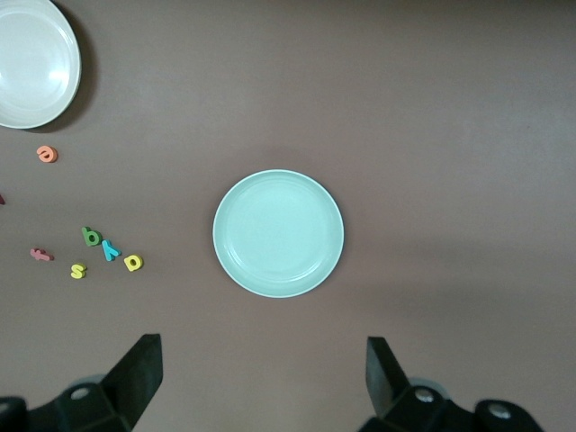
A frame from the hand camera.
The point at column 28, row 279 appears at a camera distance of 0.590 metres.
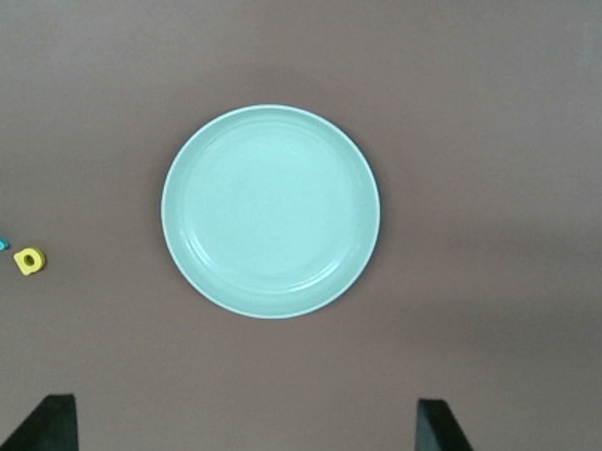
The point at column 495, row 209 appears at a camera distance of 0.541 metres.
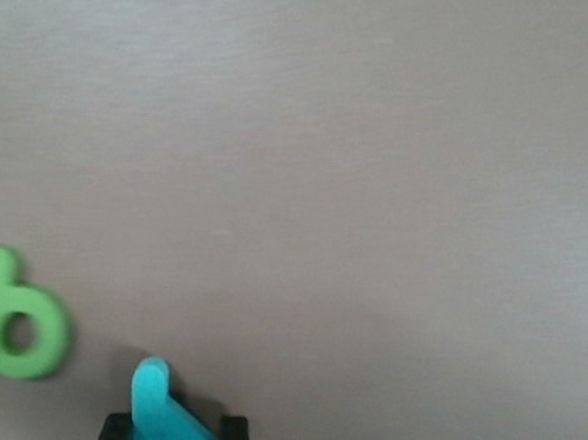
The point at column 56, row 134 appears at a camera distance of 0.153 metres.
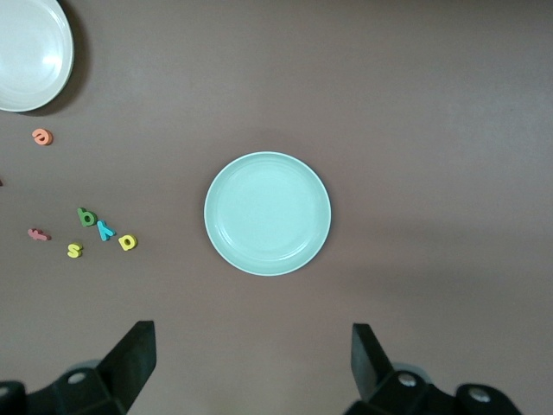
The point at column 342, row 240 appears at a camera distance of 0.550 metres.
